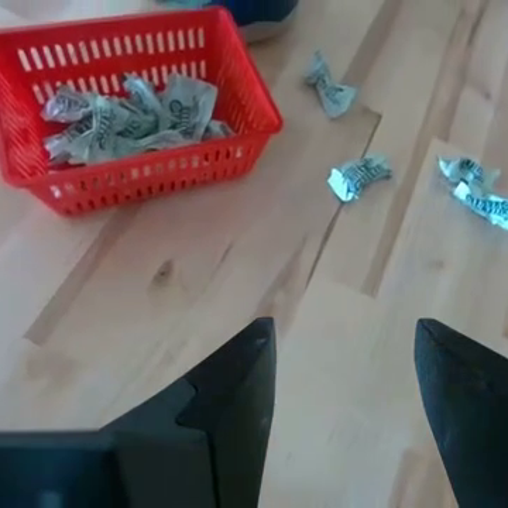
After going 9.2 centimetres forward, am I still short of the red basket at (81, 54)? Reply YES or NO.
YES
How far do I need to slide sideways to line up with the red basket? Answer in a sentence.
Measured sideways from the fingers, the position of the red basket is 15.6 centimetres left.
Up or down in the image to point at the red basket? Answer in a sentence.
To be aimed dead at the red basket, I should move in my camera view up.
